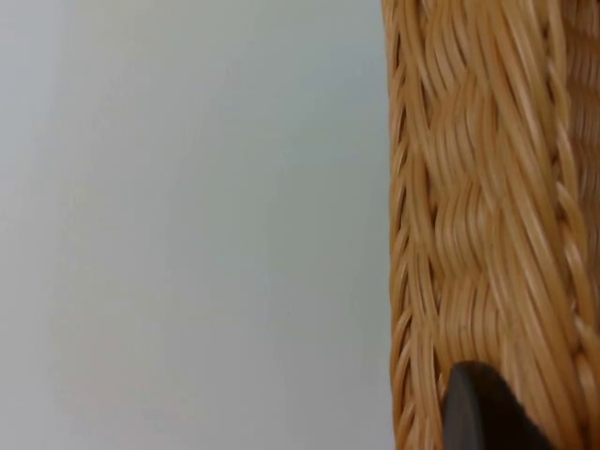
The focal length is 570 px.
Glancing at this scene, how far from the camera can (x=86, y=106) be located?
0.244m

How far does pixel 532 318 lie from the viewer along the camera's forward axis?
9.9 cm

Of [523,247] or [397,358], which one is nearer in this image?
[523,247]

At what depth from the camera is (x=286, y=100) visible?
0.934ft

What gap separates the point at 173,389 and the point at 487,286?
170 millimetres

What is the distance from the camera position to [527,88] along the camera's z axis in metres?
0.105

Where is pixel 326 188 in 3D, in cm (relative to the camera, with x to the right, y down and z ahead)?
(1.2, -2.3, 28.7)

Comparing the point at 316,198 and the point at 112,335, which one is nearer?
the point at 112,335

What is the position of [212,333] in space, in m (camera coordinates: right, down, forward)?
(-0.040, 0.043, 0.253)

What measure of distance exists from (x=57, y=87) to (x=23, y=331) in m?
0.100

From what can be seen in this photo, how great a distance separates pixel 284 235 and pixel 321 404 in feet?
0.266

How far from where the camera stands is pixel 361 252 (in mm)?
291

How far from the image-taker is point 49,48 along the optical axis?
24.1 cm

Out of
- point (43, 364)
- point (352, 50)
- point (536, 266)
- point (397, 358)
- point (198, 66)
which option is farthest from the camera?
point (352, 50)

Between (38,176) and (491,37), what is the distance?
0.611ft

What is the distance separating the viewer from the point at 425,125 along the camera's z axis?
131 mm

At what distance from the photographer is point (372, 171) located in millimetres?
301

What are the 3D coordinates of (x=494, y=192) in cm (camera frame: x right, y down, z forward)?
(3.6, -0.8, 10.9)

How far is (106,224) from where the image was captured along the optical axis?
241 millimetres

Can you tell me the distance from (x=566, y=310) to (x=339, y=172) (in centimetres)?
20.1

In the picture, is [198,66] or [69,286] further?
[198,66]

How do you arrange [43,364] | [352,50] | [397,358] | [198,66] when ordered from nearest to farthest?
[397,358]
[43,364]
[198,66]
[352,50]

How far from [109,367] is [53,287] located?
3.9cm
